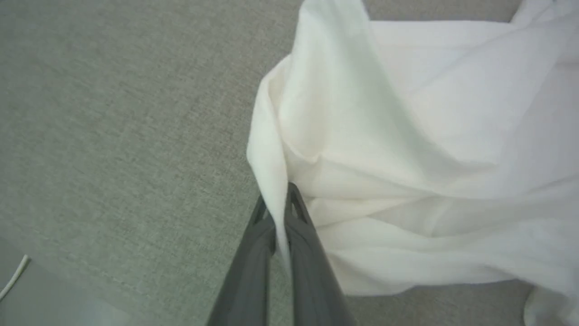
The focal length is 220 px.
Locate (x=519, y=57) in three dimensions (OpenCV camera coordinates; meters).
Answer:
(0.173, -0.077, 0.155)

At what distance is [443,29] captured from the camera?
0.161m

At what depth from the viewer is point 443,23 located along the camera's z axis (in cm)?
16.4

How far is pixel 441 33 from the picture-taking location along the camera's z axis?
0.526 ft

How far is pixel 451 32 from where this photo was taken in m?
0.161

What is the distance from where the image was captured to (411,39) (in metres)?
0.156

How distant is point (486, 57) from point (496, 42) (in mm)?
21

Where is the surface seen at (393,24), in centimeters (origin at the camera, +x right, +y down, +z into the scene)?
(7.7, -9.8, 15.9)

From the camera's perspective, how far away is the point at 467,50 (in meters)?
0.158

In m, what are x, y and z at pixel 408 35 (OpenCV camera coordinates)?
(0.087, -0.089, 0.157)

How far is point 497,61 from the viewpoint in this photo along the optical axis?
155 mm

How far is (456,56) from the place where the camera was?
14.9 centimetres

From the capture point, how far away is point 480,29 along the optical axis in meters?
0.163
